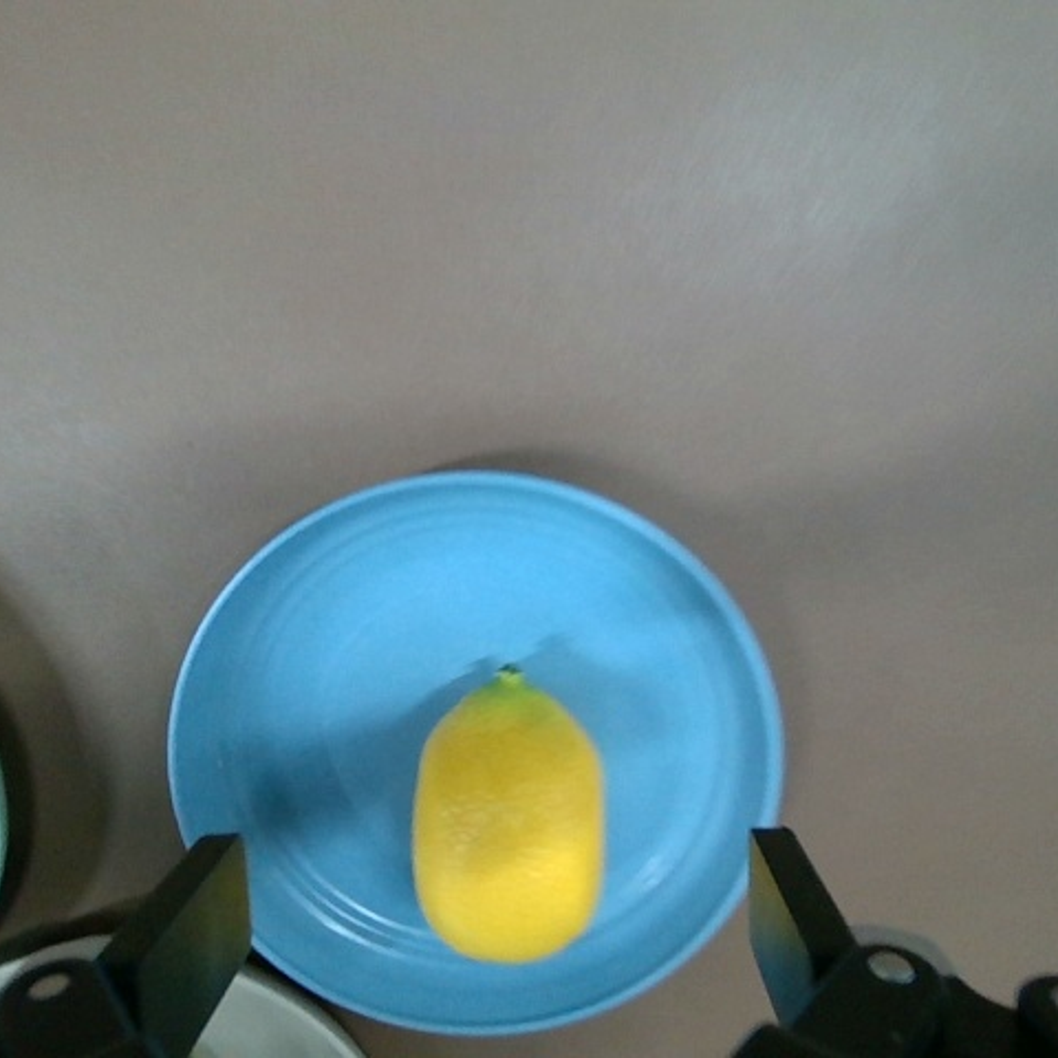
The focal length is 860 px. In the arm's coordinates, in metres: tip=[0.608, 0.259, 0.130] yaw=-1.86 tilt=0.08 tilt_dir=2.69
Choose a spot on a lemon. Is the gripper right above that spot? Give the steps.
Lemon: pixel (510, 799)
Spot straight below the gripper: (524, 643)
Error right in the image ≈ -0.002 m
Error up in the image ≈ -0.028 m
Image right, in the arm's axes = (cos(yaw), sin(yaw)) = (cos(-1.86), sin(-1.86)) = (-0.285, -0.958)
Image up, in the arm's axes = (-sin(yaw), cos(yaw)) = (0.958, -0.285)
Move = error right × image right + error up × image up = -0.002 × (-0.285, -0.958) + (-0.028) × (0.958, -0.285) = (-0.026, 0.010) m
New position = tip + move = (0.608, 0.259) + (-0.026, 0.010) = (0.582, 0.269) m
Distance to move = √((-0.026)² + 0.010²) = 0.028 m
Lined up (within 0.02 m)? 0.028 ≥ 0.02, so no
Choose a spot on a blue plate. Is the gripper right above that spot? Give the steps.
Blue plate: pixel (391, 600)
Spot straight below the gripper: (524, 643)
Error right in the image ≈ -0.042 m
Error up in the image ≈ 0.016 m
Image right, in the arm's axes = (cos(yaw), sin(yaw)) = (cos(-1.86), sin(-1.86)) = (-0.285, -0.958)
Image up, in the arm's axes = (-sin(yaw), cos(yaw)) = (0.958, -0.285)
Move = error right × image right + error up × image up = -0.042 × (-0.285, -0.958) + 0.016 × (0.958, -0.285) = (0.027, 0.036) m
New position = tip + move = (0.608, 0.259) + (0.027, 0.036) = (0.635, 0.295) m
Distance to move = √(0.027² + 0.036²) = 0.045 m
Lined up (within 0.02 m)? 0.045 ≥ 0.02, so no
